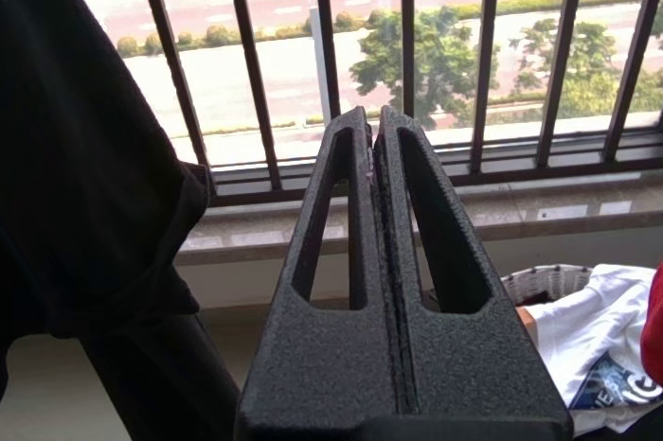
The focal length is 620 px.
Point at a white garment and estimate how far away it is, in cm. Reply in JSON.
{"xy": [587, 324], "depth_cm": 93.8}
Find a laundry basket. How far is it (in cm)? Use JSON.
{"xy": [558, 279], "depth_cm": 102.3}
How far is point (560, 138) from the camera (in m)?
1.206
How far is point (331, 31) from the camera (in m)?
1.040
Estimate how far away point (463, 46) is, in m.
1.067
